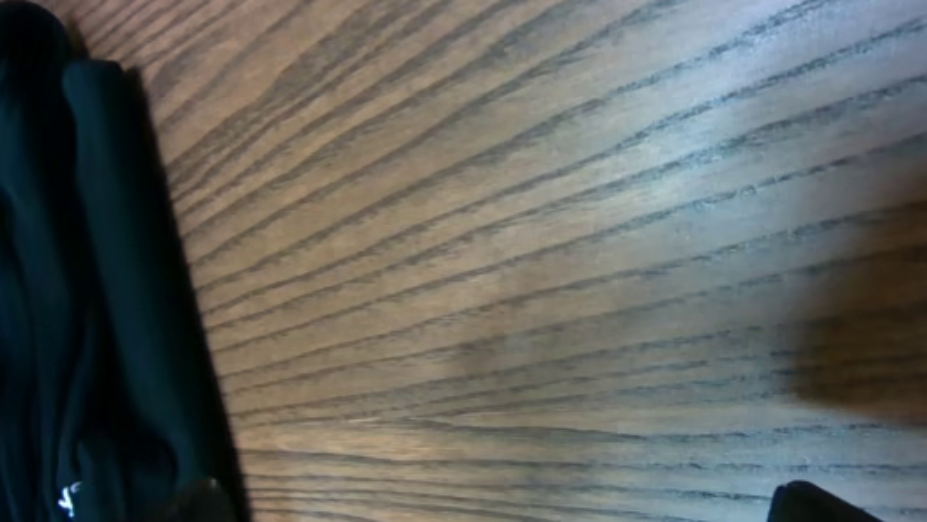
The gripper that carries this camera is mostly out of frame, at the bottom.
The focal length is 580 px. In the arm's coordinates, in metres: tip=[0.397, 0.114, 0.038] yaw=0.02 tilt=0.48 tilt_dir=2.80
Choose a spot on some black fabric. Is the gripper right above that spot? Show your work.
Black fabric: pixel (82, 400)
Going straight down, the gripper lands at: (586, 401)
Gap right in the image ≈ -0.178 m
Gap up in the image ≈ -0.029 m
Image right, in the arm's axes = (cos(yaw), sin(yaw)) = (cos(0.02), sin(0.02)) = (1.000, 0.020)
Image up, in the arm's axes = (-sin(yaw), cos(yaw)) = (-0.020, 1.000)
Move = gap right × image right + gap up × image up = -0.178 × (1.000, 0.020) + (-0.029) × (-0.020, 1.000) = (-0.177, -0.033) m
Goal = tip + move = (0.397, 0.114) + (-0.177, -0.033) = (0.220, 0.081) m
Distance to move = √((-0.177)² + (-0.033)²) = 0.180 m
Lined up (within 0.02 m)? 0.180 ≥ 0.02, so no
